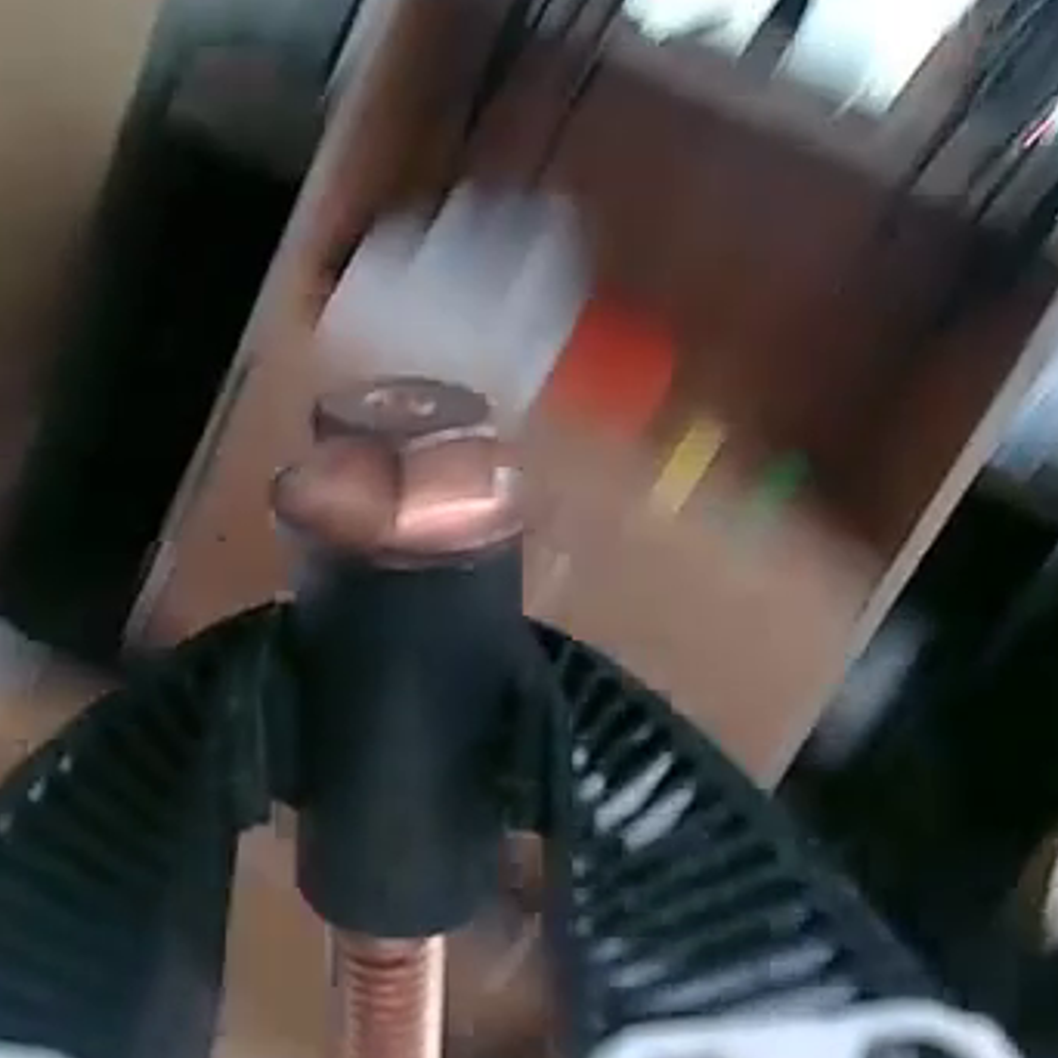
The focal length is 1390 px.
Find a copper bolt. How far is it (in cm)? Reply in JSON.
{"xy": [394, 982], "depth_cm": 13.6}
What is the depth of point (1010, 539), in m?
1.669
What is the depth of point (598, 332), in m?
1.238
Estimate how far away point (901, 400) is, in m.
1.150
